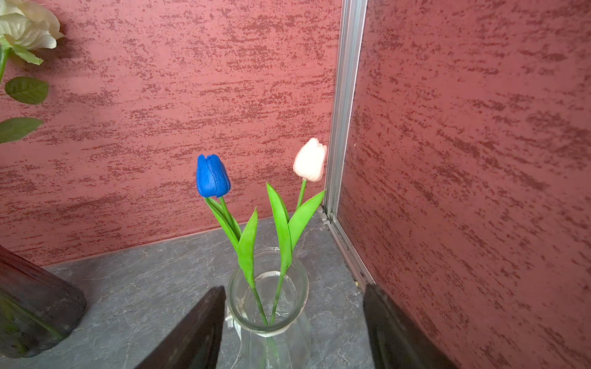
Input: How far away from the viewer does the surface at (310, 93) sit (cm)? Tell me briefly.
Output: About 45 cm.
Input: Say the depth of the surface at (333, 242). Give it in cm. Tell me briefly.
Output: The surface at (333, 242) sits about 51 cm away.
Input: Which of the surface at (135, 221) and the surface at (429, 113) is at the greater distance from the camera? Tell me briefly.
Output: The surface at (135, 221).
